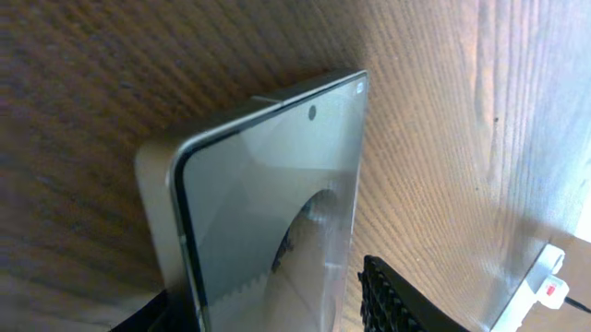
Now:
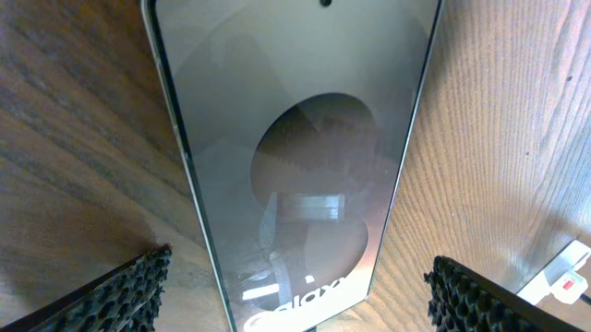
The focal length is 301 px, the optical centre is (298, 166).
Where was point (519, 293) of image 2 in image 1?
[508, 306]
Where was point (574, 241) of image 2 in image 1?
[547, 245]
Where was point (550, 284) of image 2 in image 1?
[535, 292]
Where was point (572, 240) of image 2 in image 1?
[545, 244]
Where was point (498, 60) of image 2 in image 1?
[423, 124]
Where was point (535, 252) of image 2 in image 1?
[513, 263]
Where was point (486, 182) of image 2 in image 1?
[443, 223]
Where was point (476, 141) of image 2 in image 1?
[422, 193]
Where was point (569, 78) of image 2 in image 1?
[496, 120]
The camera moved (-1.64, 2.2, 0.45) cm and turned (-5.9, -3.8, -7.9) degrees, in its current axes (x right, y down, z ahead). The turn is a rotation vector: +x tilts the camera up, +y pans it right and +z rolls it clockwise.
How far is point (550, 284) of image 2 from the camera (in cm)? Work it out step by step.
Same point in image 1: (535, 292)
Lens distortion: small
Corrected for the turn = (535, 292) rotated by (5.9, 3.8, 7.9) degrees = (540, 295)
Disparity in y = 295 − 284 = 11 px
Pixels from centre = 295 − 166 = 129 px
Depth = (focal length × move down − pixels from centre × move ahead) / disparity = (301 × 2.2 − 129 × 0.45) / 11 = (662.2 − 58.05) / 11 = 604.15 / 11 = 54.9 cm
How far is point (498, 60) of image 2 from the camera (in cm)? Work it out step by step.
Same point in image 1: (423, 124)
Lens distortion: small
Corrected for the turn = (423, 124) rotated by (5.9, 3.8, 7.9) degrees = (457, 110)
Disparity in y = 110 − 60 = 50 px
Pixels from centre = 110 − 166 = -56 px
Depth = (focal length × move down − pixels from centre × move ahead) / disparity = (301 × 2.2 − (-56) × 0.45) / 50 = (662.2 − (-25.2)) / 50 = 687.4 / 50 = 13.7 cm
